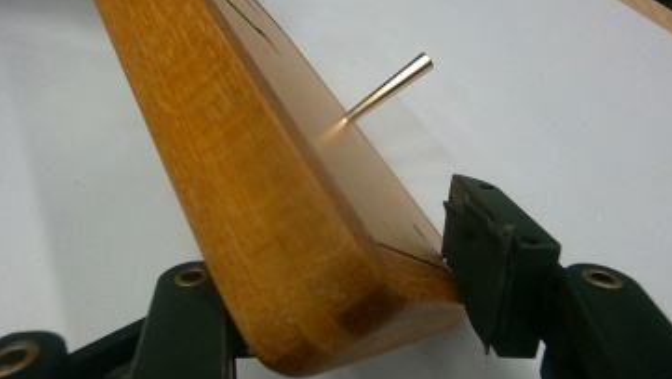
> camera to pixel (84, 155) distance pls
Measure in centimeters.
17.3 cm.
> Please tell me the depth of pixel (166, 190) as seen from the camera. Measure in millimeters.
169 mm.
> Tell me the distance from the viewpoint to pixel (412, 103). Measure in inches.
8.7 in.
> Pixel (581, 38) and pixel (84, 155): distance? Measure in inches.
12.4 in.
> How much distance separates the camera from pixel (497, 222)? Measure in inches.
3.1 in.
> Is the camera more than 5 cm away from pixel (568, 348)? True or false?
True.
